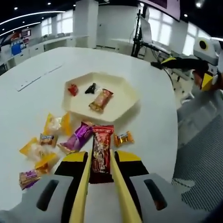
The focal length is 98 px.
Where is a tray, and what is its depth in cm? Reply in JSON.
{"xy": [127, 100], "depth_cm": 28.0}
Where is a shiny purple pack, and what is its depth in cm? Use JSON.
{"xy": [77, 137], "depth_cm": 17.8}
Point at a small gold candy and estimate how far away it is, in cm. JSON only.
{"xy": [123, 138], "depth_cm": 19.0}
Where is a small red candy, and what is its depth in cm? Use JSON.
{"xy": [73, 89], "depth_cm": 27.9}
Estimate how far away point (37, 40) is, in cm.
240.5
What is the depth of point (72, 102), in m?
0.265
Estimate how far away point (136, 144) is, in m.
0.191
